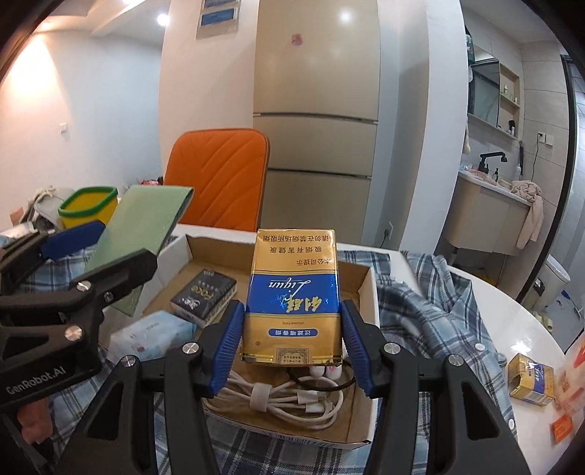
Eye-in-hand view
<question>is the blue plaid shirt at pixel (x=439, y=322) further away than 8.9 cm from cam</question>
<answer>Yes.</answer>
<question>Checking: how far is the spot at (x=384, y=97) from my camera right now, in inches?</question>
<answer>43.3</answer>
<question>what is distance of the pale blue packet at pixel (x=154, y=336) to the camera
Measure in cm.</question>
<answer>14.1</answer>
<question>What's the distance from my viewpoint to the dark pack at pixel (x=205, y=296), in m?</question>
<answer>0.209</answer>
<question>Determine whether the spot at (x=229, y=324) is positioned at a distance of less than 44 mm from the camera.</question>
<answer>No.</answer>
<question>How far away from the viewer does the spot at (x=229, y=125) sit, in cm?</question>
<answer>128.2</answer>
